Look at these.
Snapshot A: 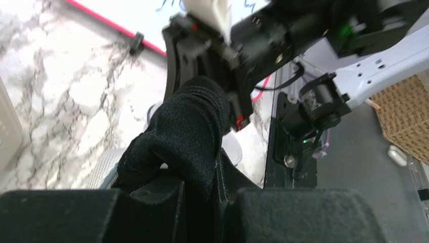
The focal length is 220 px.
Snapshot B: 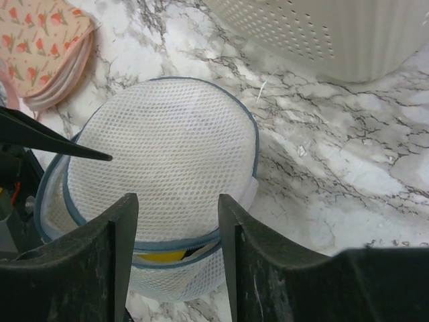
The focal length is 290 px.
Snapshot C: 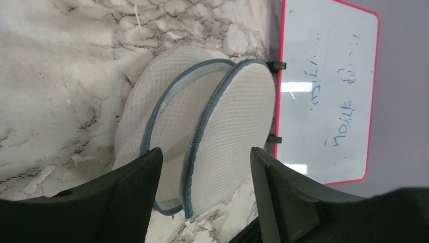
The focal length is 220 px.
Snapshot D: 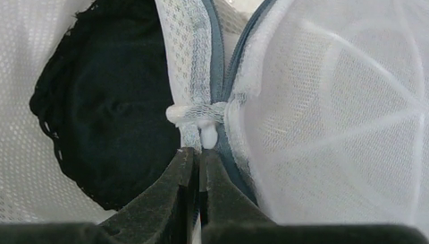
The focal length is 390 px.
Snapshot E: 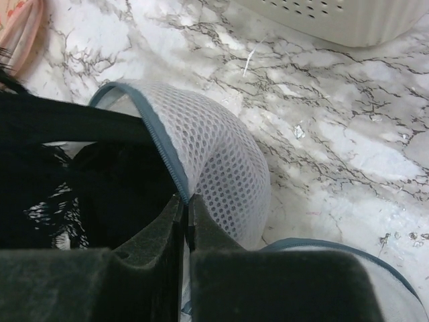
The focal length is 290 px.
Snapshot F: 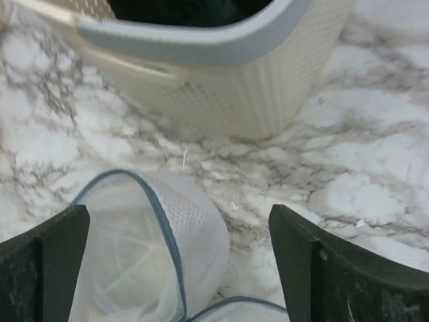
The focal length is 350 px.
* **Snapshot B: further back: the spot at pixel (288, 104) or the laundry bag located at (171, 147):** The spot at pixel (288, 104)
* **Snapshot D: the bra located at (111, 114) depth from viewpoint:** 232 mm
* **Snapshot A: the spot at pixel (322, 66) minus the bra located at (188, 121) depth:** 601 mm
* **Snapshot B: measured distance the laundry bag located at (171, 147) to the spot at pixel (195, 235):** 81 mm
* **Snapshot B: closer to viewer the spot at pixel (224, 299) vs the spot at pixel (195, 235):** The spot at pixel (195, 235)
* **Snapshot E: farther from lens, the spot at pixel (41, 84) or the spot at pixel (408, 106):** The spot at pixel (41, 84)
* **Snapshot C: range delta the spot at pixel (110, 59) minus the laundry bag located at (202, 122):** 28 mm
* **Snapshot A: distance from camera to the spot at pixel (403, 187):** 601 mm
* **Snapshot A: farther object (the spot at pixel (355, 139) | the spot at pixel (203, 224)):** The spot at pixel (355, 139)
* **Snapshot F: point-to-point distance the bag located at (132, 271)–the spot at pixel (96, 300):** 47 mm
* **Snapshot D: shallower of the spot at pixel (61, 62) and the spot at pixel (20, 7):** The spot at pixel (20, 7)
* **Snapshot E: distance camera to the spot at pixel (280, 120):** 247 mm
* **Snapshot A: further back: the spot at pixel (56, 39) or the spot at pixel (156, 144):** The spot at pixel (56, 39)
